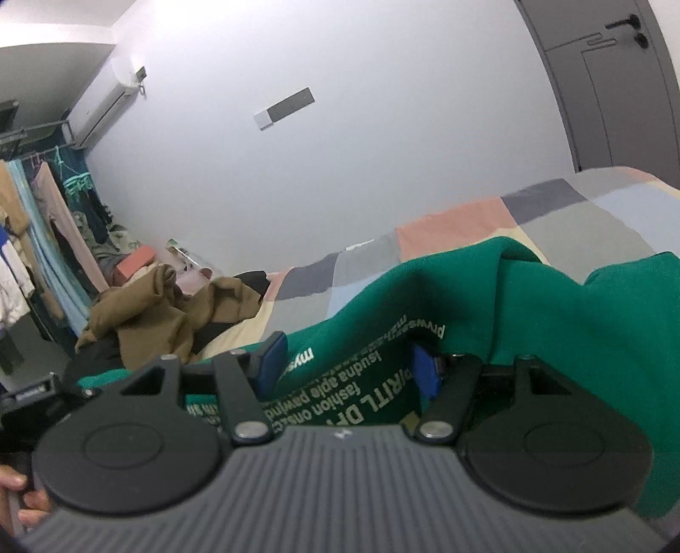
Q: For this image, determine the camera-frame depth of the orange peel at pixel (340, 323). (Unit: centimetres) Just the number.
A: not in this picture
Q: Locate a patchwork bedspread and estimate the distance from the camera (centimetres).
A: (468, 221), 60 centimetres
